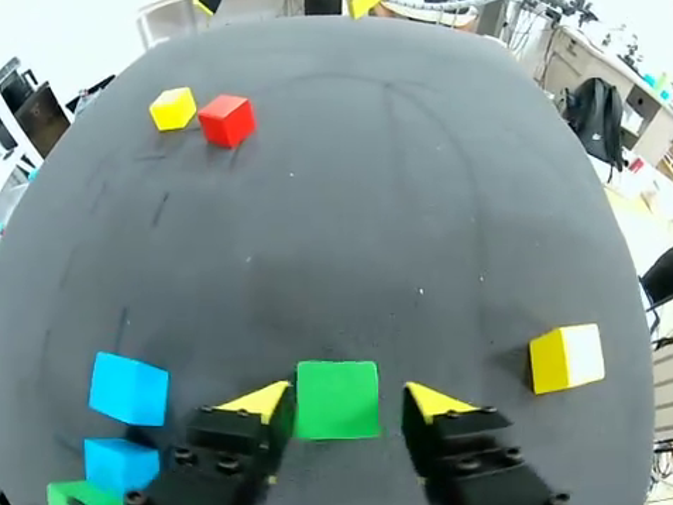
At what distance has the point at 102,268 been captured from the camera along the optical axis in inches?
6.43

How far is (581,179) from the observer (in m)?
0.206

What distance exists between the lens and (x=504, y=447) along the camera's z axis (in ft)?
0.187

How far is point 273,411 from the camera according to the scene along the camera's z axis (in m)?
0.080

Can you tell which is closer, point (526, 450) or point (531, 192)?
point (526, 450)

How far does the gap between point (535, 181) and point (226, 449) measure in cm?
26.1

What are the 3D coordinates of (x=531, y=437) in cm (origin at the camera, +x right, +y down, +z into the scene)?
(10.3, 9.7, 10.9)

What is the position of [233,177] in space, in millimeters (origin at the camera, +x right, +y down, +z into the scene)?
(-73, -54, 198)

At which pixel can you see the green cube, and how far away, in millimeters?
[339,398], 101 millimeters

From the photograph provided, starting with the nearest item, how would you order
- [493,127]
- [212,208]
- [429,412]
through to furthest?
[429,412] → [212,208] → [493,127]

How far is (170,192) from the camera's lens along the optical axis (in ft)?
0.637

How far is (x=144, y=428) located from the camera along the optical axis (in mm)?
114

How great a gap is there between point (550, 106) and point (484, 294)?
1.021 ft

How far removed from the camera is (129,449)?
0.091 meters

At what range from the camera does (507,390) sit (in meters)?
0.124

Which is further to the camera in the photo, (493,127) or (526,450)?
(493,127)

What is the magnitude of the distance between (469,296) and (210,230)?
0.521ft

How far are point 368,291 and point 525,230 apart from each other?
120mm
